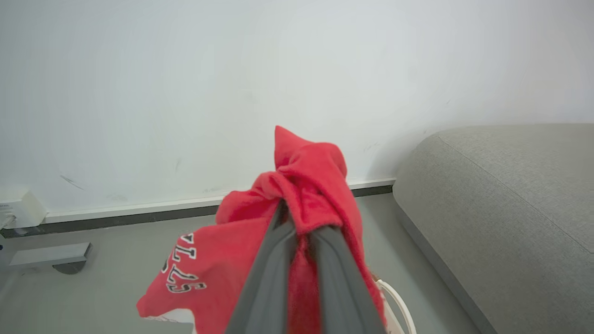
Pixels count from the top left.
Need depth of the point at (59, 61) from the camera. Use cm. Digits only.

41.1

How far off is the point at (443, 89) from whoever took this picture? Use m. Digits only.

0.663

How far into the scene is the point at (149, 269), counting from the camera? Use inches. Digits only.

22.6

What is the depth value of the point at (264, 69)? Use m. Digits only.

0.516

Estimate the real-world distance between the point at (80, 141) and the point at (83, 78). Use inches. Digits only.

6.2

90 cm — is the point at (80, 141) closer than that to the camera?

yep

